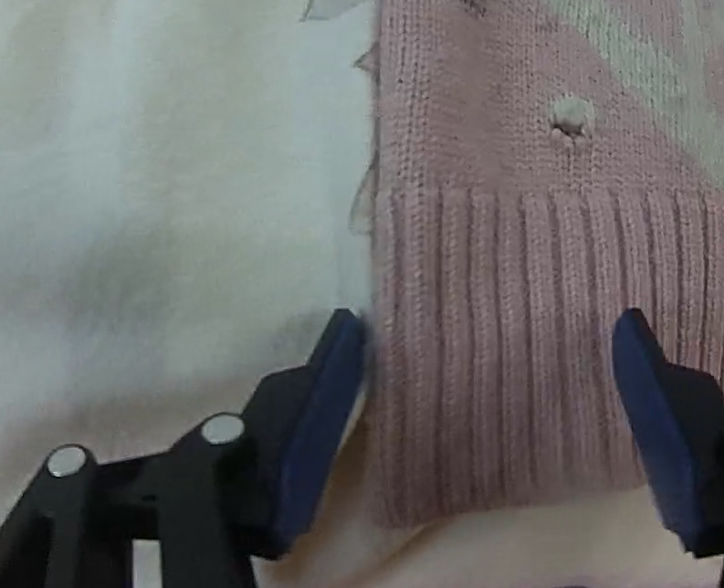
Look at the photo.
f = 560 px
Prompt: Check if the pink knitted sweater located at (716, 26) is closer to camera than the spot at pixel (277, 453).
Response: no

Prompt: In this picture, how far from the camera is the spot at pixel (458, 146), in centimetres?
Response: ~12.6 cm

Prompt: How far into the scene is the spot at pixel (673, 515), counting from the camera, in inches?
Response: ~2.9 in

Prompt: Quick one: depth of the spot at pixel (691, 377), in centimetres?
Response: ~8.6 cm

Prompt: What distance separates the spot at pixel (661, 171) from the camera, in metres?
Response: ~0.129 m

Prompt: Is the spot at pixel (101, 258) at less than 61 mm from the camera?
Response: no

